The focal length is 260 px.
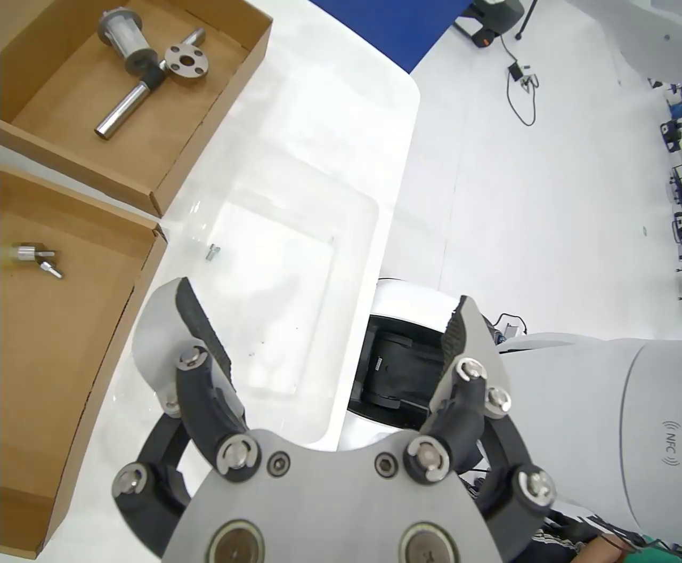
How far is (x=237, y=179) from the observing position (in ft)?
1.180

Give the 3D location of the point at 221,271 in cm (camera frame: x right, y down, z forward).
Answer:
(-14.5, -2.3, 33.4)

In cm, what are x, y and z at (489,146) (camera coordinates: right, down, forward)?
(104.9, -93.9, 163.8)

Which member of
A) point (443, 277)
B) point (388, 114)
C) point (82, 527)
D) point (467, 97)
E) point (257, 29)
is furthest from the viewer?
point (467, 97)

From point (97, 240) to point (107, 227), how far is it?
19mm

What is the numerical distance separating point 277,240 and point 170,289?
281 mm

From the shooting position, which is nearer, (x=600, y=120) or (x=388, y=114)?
(x=388, y=114)

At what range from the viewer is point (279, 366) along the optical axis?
34.8cm

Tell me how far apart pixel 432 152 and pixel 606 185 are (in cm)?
227.9

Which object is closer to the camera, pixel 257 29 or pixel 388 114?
pixel 257 29

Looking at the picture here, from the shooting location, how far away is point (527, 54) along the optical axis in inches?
79.84

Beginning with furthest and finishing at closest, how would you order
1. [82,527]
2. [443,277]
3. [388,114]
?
[443,277] > [388,114] > [82,527]

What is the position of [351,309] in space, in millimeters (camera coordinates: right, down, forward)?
(31, 33, 402)

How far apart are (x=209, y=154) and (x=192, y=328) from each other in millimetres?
348

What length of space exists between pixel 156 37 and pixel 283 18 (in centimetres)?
22.7

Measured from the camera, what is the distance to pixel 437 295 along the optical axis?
0.846m

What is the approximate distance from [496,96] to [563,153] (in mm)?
846

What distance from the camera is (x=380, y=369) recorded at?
83.2cm

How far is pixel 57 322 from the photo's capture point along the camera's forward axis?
10.00 inches

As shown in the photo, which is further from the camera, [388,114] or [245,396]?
[388,114]

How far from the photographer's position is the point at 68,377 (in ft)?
0.817

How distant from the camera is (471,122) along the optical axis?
1594 mm

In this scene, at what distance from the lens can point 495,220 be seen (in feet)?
5.140
